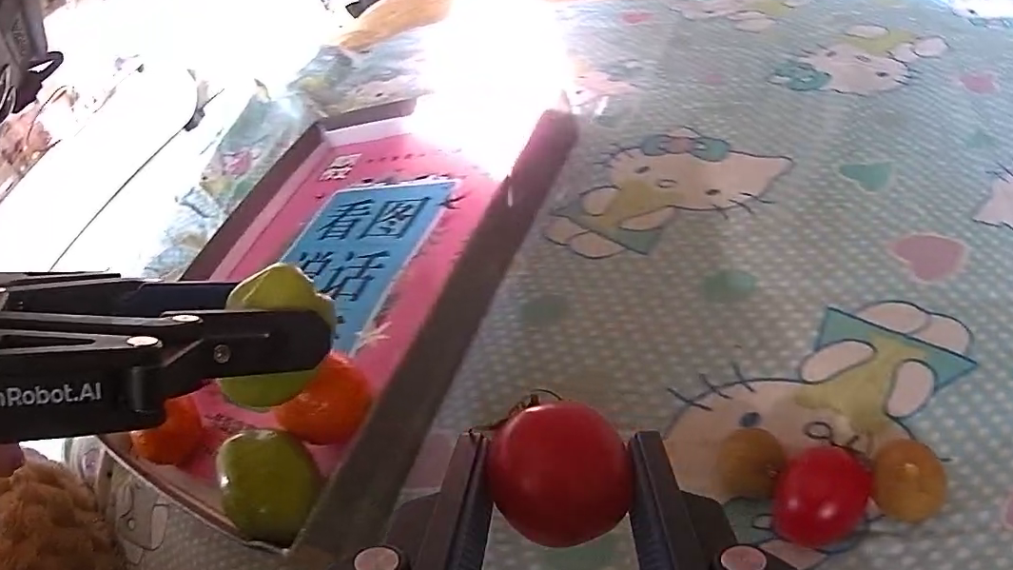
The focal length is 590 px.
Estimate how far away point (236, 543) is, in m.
0.223
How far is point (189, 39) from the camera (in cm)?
116.8
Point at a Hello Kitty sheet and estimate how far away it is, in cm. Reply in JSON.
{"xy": [994, 224], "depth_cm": 21.2}
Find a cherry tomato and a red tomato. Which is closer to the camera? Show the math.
Cherry tomato: pixel (328, 413), depth ~ 21.5 cm
Red tomato: pixel (560, 468), depth ~ 10.2 cm
Comparison: 10.2 < 21.5
Closer: red tomato
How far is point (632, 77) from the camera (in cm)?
39.6
